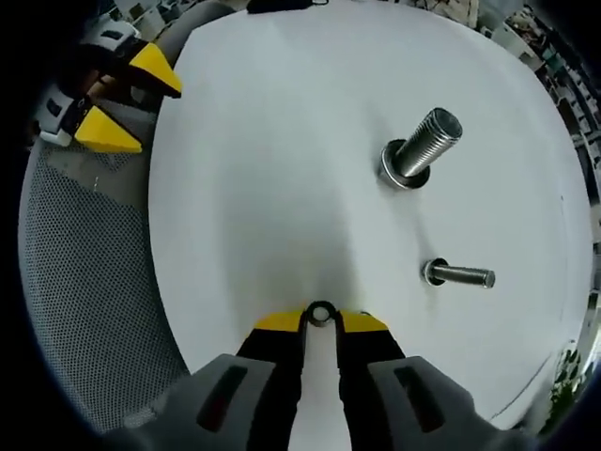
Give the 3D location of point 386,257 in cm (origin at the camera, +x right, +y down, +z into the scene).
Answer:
(4.9, 2.2, 12.6)

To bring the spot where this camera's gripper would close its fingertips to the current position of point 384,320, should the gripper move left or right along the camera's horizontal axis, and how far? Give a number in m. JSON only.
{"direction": "right", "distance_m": 0.039}

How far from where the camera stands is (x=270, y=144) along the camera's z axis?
0.137 m

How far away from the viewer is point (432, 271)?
11.5 centimetres

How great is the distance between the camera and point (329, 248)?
0.128 metres

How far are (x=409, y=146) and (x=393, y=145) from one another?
0.078ft

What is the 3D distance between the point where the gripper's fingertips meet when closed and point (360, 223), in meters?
0.060

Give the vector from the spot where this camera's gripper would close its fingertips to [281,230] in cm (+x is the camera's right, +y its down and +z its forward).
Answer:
(-3.2, -5.2, 0.2)

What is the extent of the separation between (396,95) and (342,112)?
6.1cm

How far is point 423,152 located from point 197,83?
0.760 feet

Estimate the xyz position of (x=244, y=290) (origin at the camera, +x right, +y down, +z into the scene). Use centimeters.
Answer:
(-4.7, 4.5, 12.5)

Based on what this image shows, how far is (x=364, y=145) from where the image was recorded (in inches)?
5.36

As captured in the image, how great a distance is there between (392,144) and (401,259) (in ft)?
0.259

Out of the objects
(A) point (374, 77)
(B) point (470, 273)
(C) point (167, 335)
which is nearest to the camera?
(B) point (470, 273)

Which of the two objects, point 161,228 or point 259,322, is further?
point 161,228

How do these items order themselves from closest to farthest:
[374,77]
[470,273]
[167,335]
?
[470,273], [167,335], [374,77]

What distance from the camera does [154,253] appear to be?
5.08 inches

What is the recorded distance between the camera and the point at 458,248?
4.94 inches

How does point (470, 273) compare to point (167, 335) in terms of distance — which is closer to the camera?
point (470, 273)

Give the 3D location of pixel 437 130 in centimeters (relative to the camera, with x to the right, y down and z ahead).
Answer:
(5.6, -4.3, 7.0)

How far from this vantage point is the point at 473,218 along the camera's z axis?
0.420 ft

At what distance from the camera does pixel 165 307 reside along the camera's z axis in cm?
12.3

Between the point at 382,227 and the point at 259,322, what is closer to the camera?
the point at 259,322

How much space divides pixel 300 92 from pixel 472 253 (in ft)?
0.655

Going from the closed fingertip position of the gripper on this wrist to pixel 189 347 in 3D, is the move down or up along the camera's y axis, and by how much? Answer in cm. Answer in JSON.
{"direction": "down", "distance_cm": 4.8}

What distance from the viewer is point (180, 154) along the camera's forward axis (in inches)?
5.48

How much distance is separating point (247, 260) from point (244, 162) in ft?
0.235
